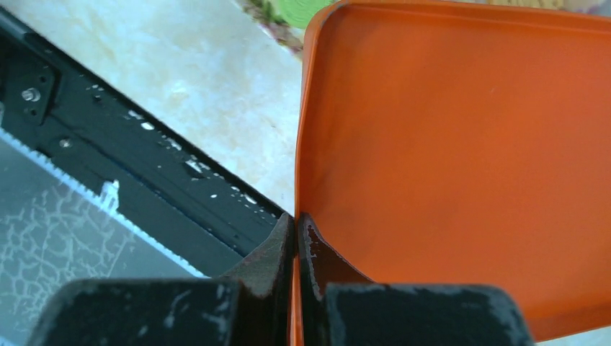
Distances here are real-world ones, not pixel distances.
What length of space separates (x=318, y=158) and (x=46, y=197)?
38.2 centimetres

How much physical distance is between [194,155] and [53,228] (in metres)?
0.224

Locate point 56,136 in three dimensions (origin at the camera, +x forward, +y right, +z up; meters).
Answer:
(0.330, -0.267, 0.041)

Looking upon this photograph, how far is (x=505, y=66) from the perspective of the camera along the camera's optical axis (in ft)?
0.489

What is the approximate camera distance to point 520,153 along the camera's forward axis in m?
0.171

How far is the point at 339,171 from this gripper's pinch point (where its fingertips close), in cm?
3.0

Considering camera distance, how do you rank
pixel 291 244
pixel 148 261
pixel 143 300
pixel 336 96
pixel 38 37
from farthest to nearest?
1. pixel 148 261
2. pixel 38 37
3. pixel 336 96
4. pixel 291 244
5. pixel 143 300

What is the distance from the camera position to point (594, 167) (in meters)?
0.186

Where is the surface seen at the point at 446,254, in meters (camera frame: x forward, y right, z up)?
(0.187, 0.085, -0.048)

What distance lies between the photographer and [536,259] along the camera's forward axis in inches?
8.21

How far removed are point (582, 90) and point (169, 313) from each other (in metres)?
0.214

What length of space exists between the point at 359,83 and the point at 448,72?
4.4cm

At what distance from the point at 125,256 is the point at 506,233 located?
0.388 metres

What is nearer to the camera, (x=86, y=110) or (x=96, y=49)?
(x=96, y=49)

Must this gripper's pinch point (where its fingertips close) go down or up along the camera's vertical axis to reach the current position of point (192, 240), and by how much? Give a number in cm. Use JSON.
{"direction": "down", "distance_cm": 5.1}

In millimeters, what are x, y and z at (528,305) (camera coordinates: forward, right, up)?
(226, 164, -96)

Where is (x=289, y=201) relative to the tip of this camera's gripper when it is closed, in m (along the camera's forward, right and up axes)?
(0.158, -0.012, -0.005)

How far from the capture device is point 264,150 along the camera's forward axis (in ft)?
0.965

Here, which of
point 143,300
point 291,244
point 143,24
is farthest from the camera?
point 143,24

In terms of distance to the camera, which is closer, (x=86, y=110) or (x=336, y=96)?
(x=336, y=96)

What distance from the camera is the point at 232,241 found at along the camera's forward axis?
0.334 m

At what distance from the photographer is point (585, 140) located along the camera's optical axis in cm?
17.6

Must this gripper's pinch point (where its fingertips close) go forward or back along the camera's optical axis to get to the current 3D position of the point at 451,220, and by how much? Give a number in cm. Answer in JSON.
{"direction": "forward", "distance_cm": 2.9}

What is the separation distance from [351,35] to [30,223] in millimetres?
457

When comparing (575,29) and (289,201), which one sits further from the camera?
(289,201)

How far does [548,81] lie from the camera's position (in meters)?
0.157

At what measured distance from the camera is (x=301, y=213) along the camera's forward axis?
0.140 meters
